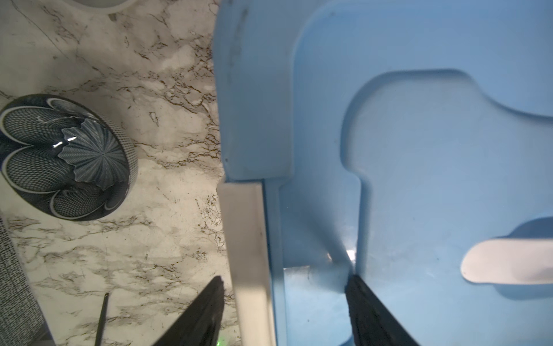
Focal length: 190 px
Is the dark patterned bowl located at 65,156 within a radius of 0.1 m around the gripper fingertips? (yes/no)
no
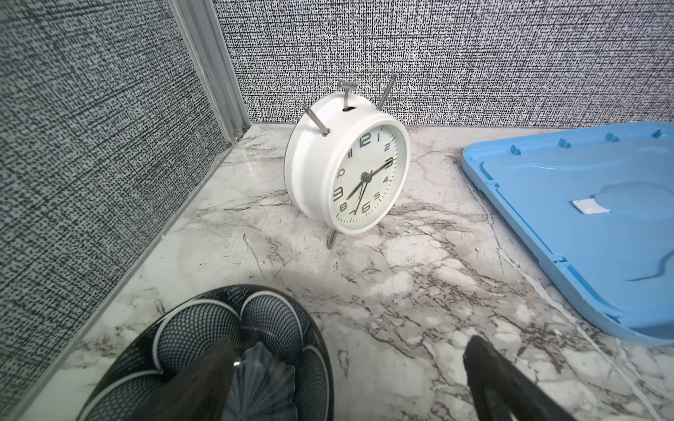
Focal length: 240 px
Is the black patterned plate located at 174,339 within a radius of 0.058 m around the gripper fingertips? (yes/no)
no
